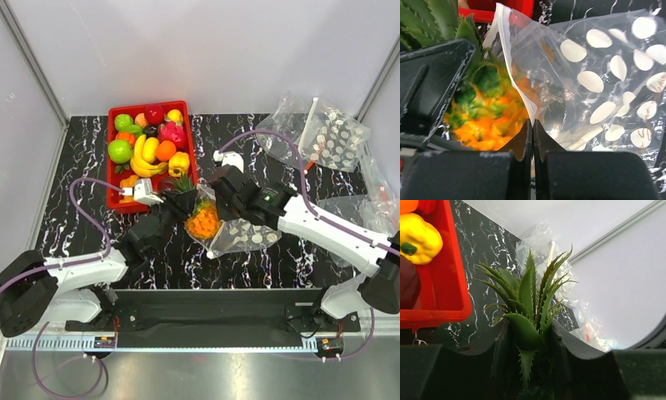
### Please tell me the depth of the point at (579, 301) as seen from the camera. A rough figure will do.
Approximately 75 cm

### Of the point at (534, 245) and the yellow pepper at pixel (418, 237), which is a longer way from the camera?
The point at (534, 245)

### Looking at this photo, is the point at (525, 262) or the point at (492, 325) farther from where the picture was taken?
The point at (525, 262)

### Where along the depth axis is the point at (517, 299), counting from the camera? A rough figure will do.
Approximately 11 cm

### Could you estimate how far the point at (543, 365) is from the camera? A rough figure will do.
Approximately 11 cm

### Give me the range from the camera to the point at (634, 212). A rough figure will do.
Approximately 71 cm

